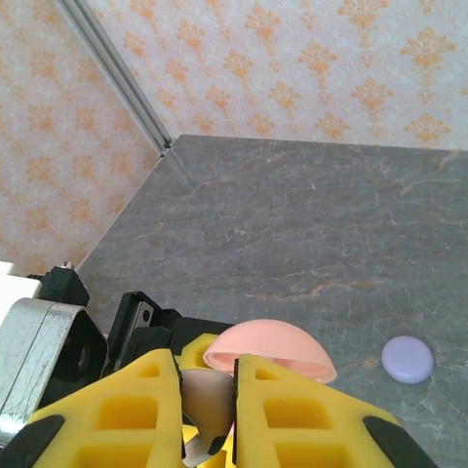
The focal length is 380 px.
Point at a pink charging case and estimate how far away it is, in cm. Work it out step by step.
Pixel: (277, 340)
Edges: (213, 343), (326, 354)
Size in the image = √((326 − 213)² + (354 − 343)²) = 114 px
Physical size ≈ 4.1 cm
Distance = focal length × physical size / size in the image = 380 × 4.1 / 114 = 13.7 cm
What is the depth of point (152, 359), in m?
0.09
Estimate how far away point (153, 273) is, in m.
0.65
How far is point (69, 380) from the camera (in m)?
0.12
